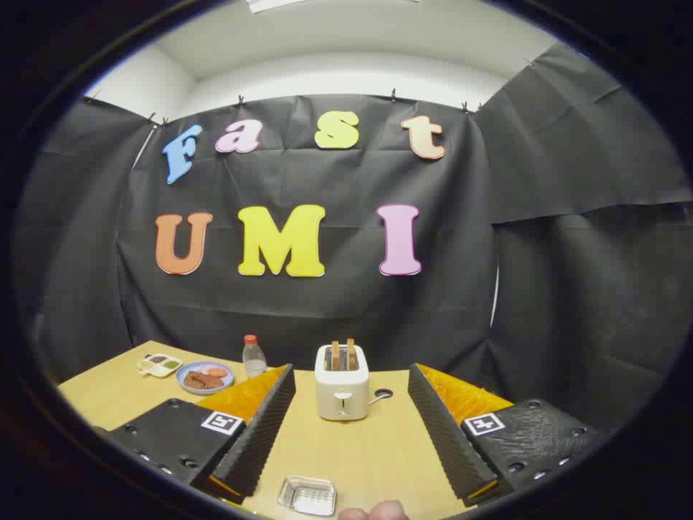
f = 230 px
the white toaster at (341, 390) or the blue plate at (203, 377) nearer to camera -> the white toaster
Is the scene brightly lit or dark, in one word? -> Bright
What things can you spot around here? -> There are a toaster with bread, a plate of food, a bottle with a red cap, a small clear container, gripper jaws, and colourful letters on a black curtain.
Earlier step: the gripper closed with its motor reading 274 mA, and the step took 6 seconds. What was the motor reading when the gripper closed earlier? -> 274 mA
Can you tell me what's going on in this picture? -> A wide-angle view between two gripper jaws shows a wooden table set with kitchen items in front of a black curtain decorated with colourful letters.
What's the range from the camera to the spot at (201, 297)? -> about 809 mm
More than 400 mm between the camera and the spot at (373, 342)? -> yes
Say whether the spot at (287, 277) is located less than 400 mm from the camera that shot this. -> no
